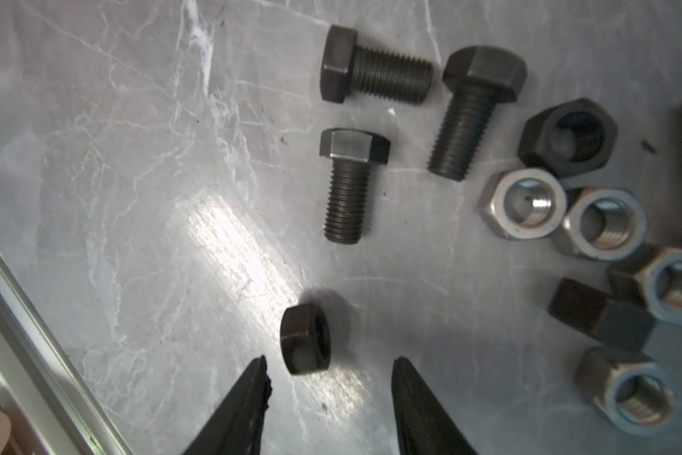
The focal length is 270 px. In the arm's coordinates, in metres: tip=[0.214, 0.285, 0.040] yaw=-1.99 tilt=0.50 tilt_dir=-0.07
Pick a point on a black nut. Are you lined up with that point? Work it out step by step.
Black nut: at (567, 142)
Going straight down, the gripper lands at: (332, 351)
Offset right in the image ≈ 0.090 m
Offset up in the image ≈ 0.076 m
Image right, in the arm's axes = (cos(yaw), sin(yaw)) = (cos(-1.99), sin(-1.99)) = (-0.407, -0.913)
Image up, in the arm's axes = (-sin(yaw), cos(yaw)) = (0.913, -0.407)
Move = offset right × image right + offset up × image up = 0.090 × (-0.407, -0.913) + 0.076 × (0.913, -0.407) = (0.033, -0.113) m
New position = tip + move = (0.214, 0.285) + (0.033, -0.113) = (0.247, 0.172) m
Distance to move = √(0.033² + (-0.113)²) = 0.118 m
Lined up (within 0.02 m)? 0.118 ≥ 0.02, so no
